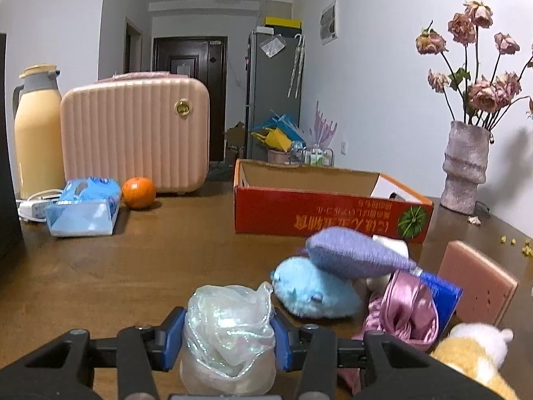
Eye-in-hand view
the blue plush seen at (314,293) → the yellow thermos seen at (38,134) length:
612mm
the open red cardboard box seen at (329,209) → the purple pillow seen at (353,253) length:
208mm
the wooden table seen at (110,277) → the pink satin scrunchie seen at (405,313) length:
294mm
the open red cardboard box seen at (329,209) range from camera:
412mm
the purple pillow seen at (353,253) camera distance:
218mm
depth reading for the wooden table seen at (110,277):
318mm
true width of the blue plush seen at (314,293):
46mm
